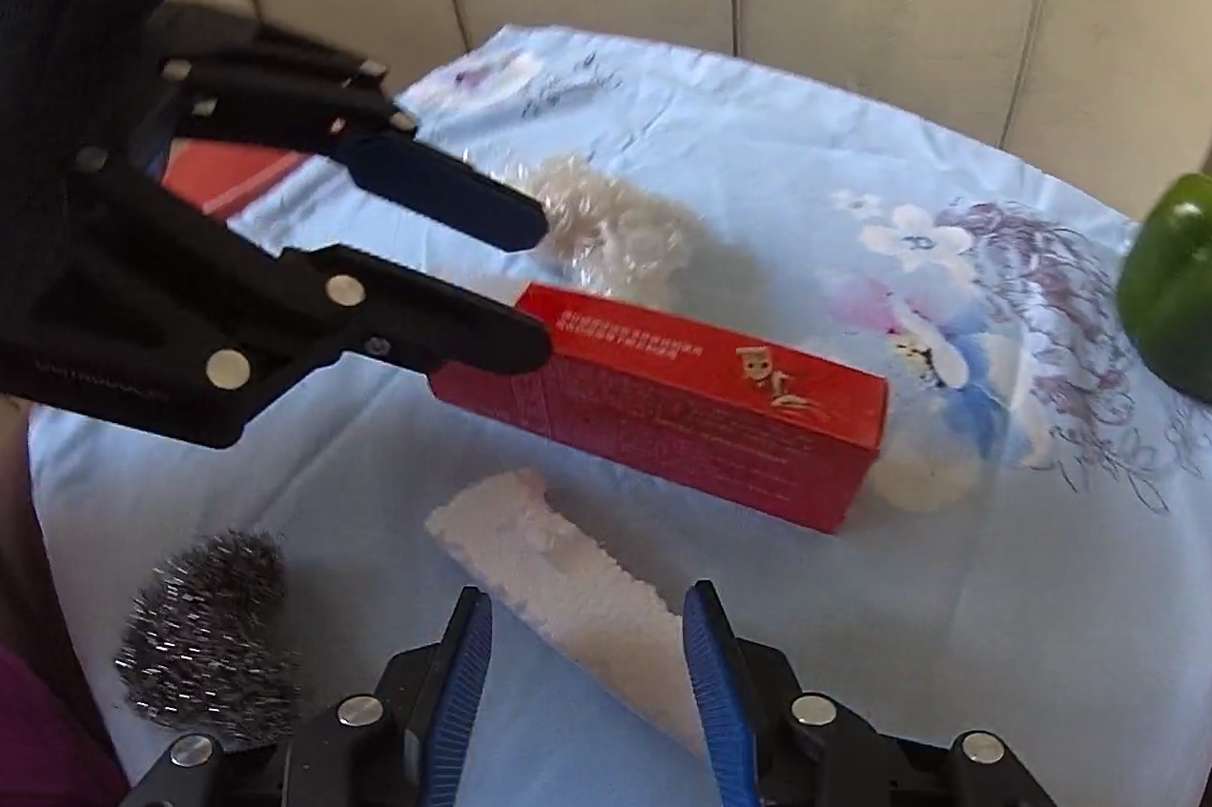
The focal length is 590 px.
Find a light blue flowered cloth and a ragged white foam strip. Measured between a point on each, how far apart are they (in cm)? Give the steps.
Light blue flowered cloth: at (1037, 571), depth ≈ 13.6 cm
Ragged white foam strip: at (501, 528), depth ≈ 16.0 cm
Offset in the image plane ≈ 16.0 cm
Depth offset = 16.0 − 13.6 = 2.4 cm
Total distance = √(offset in the image plane² + depth offset²) = √(16.0² + 2.4²) = 16.2 cm
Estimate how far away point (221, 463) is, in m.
0.196
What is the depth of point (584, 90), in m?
0.294
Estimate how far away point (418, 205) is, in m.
0.140
